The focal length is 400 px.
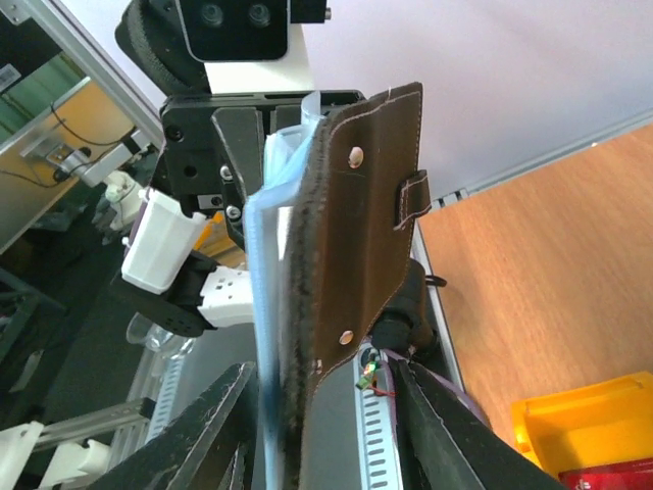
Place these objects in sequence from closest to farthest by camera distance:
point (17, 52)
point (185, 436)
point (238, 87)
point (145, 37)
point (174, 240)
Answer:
point (185, 436)
point (238, 87)
point (145, 37)
point (174, 240)
point (17, 52)

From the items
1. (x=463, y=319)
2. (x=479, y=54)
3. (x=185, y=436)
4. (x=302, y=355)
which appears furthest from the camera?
(x=479, y=54)

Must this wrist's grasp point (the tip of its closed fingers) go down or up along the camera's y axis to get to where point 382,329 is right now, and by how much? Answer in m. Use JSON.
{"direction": "down", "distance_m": 0.055}

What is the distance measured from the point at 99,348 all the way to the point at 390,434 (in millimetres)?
2657

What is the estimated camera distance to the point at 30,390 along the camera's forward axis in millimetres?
2686

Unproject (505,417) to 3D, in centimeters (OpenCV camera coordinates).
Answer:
(18.7, 18.0, 41.0)

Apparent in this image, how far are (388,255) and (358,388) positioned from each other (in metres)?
0.432

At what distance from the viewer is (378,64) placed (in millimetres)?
573

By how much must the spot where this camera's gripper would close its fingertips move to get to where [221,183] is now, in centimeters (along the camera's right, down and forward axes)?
(-5.1, -6.3, 10.2)

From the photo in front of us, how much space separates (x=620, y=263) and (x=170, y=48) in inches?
19.58

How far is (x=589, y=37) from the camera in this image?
54.5cm

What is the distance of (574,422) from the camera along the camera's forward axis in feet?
1.184

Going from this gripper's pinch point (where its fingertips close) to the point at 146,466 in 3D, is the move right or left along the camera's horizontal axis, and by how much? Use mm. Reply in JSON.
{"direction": "left", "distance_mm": 24}

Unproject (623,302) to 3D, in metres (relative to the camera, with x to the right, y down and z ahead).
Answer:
(0.319, 0.064, 0.422)

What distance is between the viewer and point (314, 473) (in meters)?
0.471

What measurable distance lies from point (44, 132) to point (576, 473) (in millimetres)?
875

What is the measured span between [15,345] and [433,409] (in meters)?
3.843

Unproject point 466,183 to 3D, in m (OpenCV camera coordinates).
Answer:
(0.255, -0.105, 0.713)

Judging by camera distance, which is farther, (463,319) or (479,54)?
(479,54)

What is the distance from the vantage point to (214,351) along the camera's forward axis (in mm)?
694

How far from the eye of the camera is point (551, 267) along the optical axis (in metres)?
0.489

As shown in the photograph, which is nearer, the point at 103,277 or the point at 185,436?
the point at 185,436

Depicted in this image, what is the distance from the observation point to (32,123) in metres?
0.676

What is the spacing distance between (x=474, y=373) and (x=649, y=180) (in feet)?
1.082

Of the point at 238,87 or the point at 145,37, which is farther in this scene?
the point at 145,37

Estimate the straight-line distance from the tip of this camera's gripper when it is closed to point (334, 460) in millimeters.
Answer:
434

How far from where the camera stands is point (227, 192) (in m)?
0.193
